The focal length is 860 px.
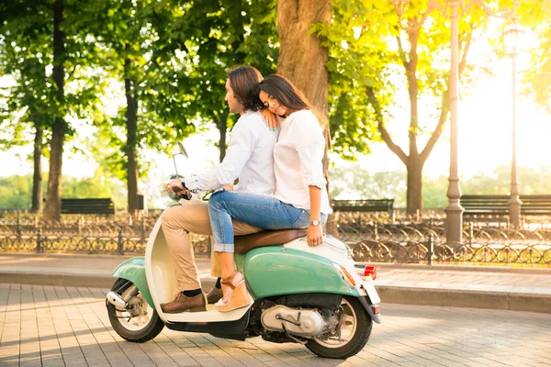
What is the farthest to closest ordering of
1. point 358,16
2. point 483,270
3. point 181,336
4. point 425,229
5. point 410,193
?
point 410,193 > point 425,229 > point 358,16 > point 483,270 > point 181,336

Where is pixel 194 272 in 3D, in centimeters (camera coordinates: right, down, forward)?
(-58, 64, 612)

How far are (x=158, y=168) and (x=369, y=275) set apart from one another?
34.6m

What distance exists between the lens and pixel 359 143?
97.2 ft

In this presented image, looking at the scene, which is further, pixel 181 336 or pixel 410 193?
pixel 410 193

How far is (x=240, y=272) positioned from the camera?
19.4 feet

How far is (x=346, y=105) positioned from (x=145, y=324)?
63.6 feet

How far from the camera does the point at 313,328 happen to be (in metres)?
5.70

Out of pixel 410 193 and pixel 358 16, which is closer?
pixel 358 16

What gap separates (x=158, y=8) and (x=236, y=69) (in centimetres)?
1650

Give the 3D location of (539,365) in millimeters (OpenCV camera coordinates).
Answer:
(1781, 1230, 5809)

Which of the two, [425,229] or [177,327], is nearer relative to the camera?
[177,327]

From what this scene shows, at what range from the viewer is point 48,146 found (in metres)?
33.8

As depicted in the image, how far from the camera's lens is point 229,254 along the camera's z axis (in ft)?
19.0

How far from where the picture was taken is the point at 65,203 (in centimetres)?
2750

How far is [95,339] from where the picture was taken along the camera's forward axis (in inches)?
268

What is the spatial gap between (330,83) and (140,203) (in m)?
18.9

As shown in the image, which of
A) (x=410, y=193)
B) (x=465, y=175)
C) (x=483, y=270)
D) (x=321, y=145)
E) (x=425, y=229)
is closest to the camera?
(x=321, y=145)

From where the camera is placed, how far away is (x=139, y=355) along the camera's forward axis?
6.10 m

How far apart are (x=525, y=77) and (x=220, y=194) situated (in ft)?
93.2

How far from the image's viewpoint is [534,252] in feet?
42.1

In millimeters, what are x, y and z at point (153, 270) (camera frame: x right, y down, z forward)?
(-895, 639, 6336)

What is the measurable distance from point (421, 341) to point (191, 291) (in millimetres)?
1940
